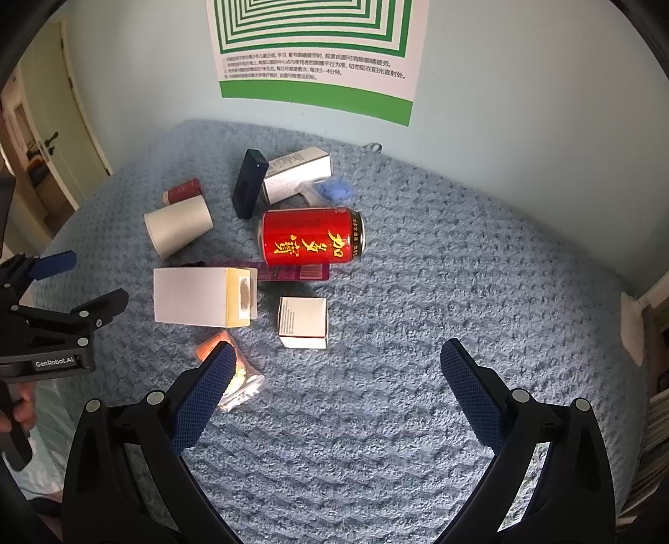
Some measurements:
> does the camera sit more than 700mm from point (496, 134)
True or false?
false
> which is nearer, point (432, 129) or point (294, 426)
point (294, 426)
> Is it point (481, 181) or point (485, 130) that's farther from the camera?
point (481, 181)
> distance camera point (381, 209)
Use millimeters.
350mm
